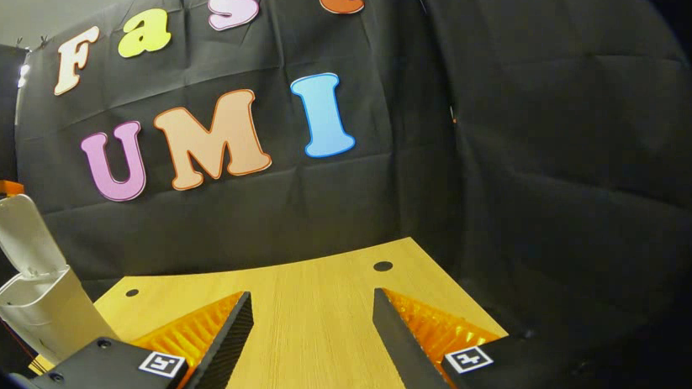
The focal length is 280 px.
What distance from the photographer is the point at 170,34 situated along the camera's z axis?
2.517ft

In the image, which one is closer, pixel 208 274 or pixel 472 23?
pixel 472 23

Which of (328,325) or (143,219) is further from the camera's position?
(143,219)

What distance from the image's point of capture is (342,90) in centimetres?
95.5

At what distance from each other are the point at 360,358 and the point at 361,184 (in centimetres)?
69.7

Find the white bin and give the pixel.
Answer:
(44, 306)

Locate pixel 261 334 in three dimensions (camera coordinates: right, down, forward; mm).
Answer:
(-197, 398, 582)

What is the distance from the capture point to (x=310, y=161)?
0.979m

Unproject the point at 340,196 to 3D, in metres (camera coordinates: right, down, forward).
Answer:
(-0.020, 0.005, 1.023)

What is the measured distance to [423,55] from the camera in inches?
38.58

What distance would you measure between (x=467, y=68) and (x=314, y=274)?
40.54 inches

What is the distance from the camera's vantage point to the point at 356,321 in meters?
0.610

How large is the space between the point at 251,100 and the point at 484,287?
1307mm

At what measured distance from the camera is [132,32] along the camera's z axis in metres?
0.715

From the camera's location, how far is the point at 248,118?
90.6cm

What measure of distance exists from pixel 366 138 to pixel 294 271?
1.989ft

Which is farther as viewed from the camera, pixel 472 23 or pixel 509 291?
pixel 509 291

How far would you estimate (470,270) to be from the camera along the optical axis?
116.9 cm
